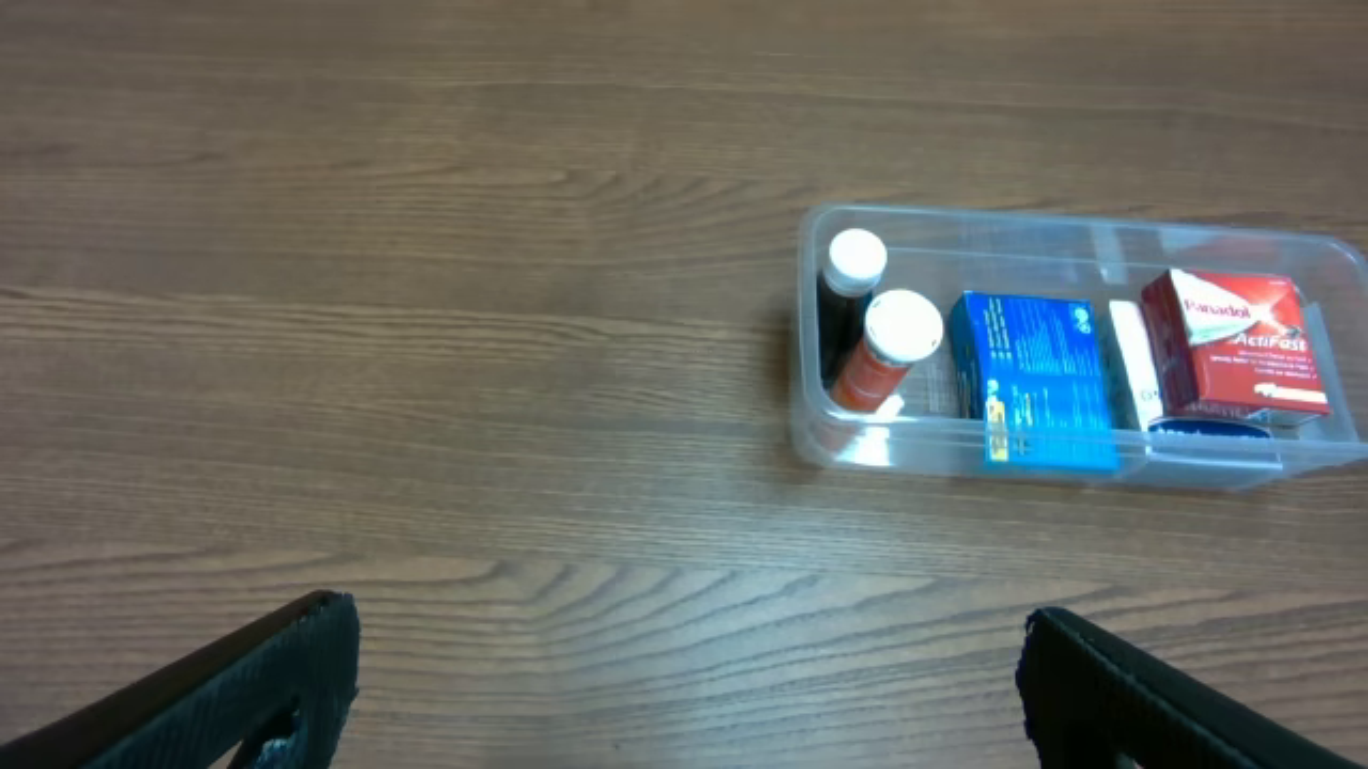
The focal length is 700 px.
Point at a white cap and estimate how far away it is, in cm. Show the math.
Position in the image: (858, 255)
Edges: (844, 295), (865, 232)
Span in pixels = √((865 − 844)² + (295 − 232)²) = 66 px
Real span ≈ 3.3 cm
Distance from the camera = focal length × real span ÷ span in pixels = 700 × 3.3 ÷ 66 = 35.0 cm
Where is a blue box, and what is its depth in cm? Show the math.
Position in the image: (1022, 338)
Edges: (961, 394), (1101, 372)
Span in pixels = √((1101 − 961)² + (394 − 372)²) = 142 px
Real span ≈ 8.4 cm
Distance from the camera = focal length × real span ÷ span in pixels = 700 × 8.4 ÷ 142 = 41.4 cm
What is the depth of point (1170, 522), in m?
0.421
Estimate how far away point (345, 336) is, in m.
0.443
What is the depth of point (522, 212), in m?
0.489
